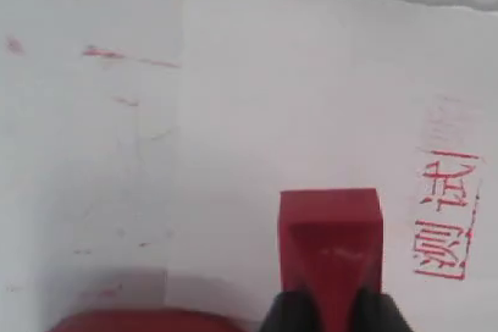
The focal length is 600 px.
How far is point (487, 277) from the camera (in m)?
0.190
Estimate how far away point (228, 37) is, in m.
0.173
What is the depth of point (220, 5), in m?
0.170
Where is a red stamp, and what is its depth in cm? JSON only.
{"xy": [451, 176], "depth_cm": 18.1}
